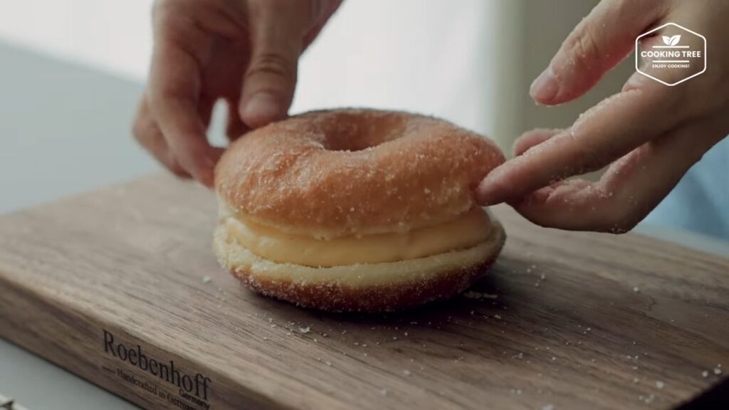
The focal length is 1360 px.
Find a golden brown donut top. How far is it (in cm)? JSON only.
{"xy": [353, 173], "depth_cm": 41.8}
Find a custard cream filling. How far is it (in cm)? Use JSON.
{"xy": [360, 246], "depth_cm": 42.4}
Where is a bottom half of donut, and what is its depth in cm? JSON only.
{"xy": [362, 275], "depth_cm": 42.2}
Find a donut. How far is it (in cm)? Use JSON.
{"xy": [356, 210], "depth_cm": 41.7}
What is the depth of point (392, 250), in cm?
42.5
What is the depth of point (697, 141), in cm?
40.1
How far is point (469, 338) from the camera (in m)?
0.417
